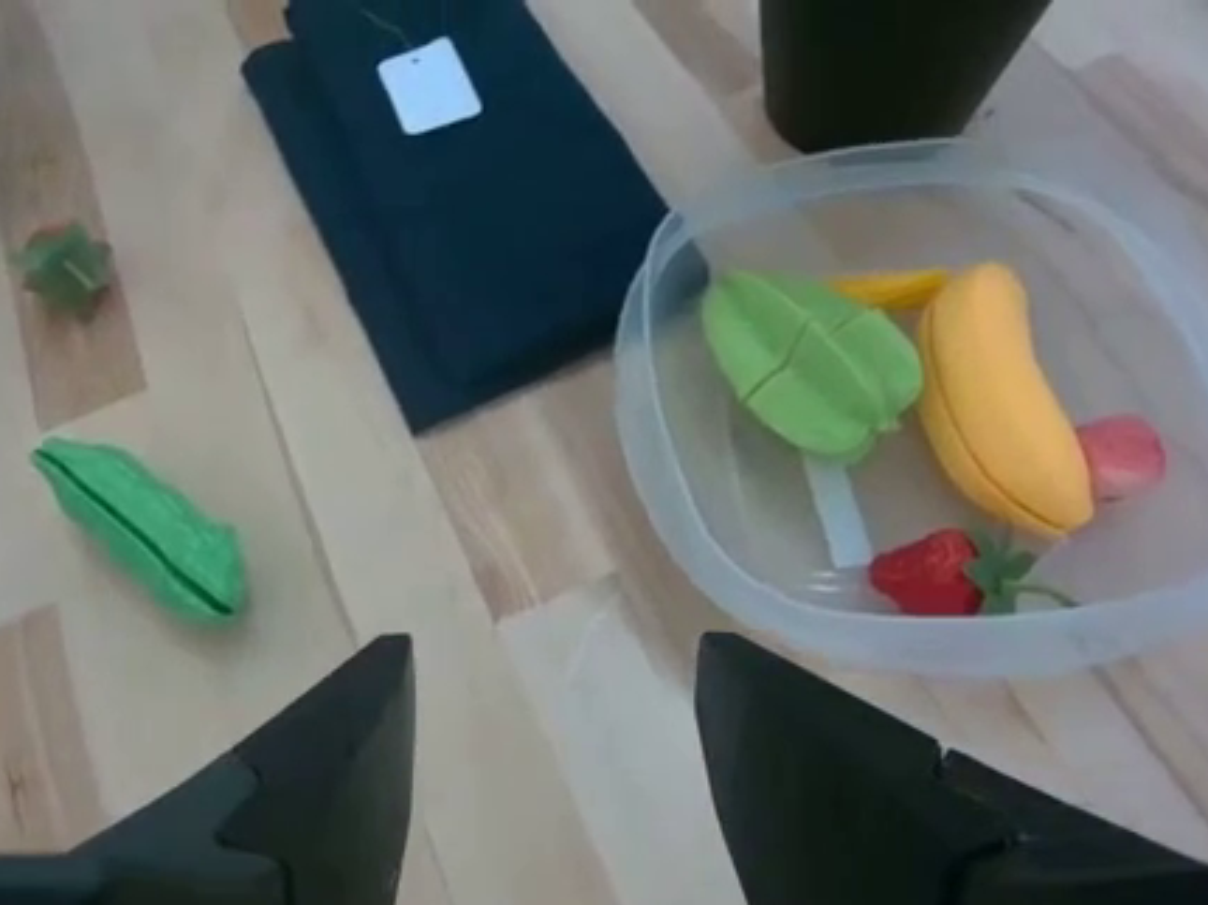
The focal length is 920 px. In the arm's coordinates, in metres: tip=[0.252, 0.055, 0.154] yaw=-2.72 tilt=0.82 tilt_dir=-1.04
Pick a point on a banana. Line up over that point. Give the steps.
Banana: pixel (1004, 394)
Spot straight below the gripper: (585, 840)
Error right in the picture: about 0.133 m
Error up in the picture: about 0.121 m
Picture right, in the arm's axes = (cos(yaw), sin(yaw)) = (cos(-2.72), sin(-2.72)) = (-0.912, -0.409)
Picture up, in the arm's axes = (-sin(yaw), cos(yaw)) = (0.409, -0.912)
Move = error right * picture right + error up * picture up = 0.133 * (-0.912, -0.409) + 0.121 * (0.409, -0.912) = (-0.072, -0.165) m
Target = tip + move = (0.252, 0.055) + (-0.072, -0.165) = (0.180, -0.110) m
Distance to move = sqrt((-0.072)^2 + (-0.165)^2) = 0.180 m
Lined up to begin with (within 0.02 m)? 0.180 >= 0.02, so no
